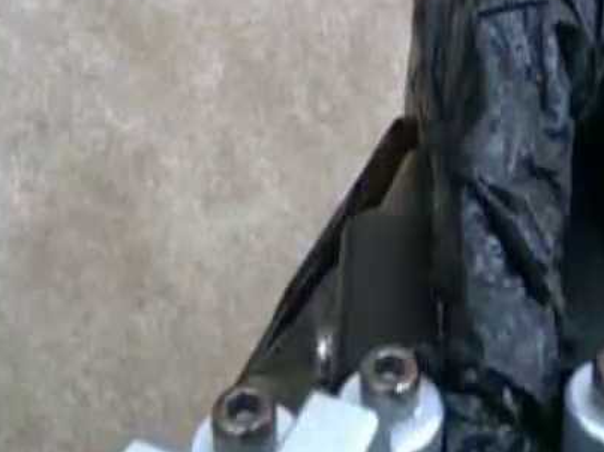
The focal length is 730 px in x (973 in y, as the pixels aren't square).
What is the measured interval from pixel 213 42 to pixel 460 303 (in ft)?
1.787

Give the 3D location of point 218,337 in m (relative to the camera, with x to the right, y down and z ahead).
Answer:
(-0.054, 0.056, 0.504)

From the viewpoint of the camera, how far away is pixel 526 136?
0.335 ft

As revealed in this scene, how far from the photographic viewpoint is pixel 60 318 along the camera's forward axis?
461 millimetres

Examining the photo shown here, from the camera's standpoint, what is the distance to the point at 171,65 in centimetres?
58.4

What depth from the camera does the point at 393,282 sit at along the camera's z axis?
107 mm

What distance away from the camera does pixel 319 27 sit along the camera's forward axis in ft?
2.269

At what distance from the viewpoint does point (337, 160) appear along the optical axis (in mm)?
630

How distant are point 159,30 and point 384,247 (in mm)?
512

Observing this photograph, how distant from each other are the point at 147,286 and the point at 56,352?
0.221 feet

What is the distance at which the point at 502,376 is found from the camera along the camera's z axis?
90 millimetres

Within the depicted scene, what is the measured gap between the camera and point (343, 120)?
0.653 m

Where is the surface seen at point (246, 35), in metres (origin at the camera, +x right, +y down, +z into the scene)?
(-0.045, -0.124, 0.639)

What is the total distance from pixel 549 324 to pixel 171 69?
0.516 meters

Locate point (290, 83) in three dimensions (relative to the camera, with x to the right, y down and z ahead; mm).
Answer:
(-8, -93, 640)

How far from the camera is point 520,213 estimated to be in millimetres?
98

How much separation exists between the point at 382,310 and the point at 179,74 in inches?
19.82

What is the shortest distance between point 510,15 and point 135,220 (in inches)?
16.86
